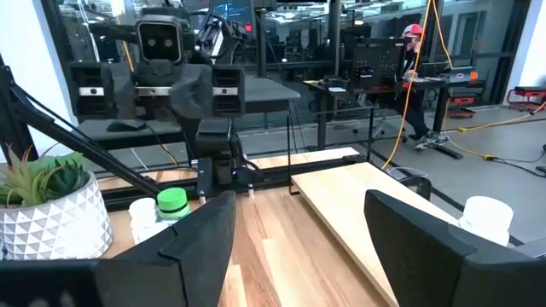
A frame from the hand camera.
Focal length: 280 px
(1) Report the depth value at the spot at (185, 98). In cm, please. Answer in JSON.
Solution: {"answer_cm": 29.9}
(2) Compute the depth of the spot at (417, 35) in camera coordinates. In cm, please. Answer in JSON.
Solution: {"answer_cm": 254.3}
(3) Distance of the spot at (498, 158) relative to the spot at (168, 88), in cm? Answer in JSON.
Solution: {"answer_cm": 330.3}
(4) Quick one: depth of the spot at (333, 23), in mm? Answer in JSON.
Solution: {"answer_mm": 3497}
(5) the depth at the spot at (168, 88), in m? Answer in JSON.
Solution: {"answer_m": 0.295}
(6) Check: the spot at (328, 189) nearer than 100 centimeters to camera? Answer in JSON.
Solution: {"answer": true}
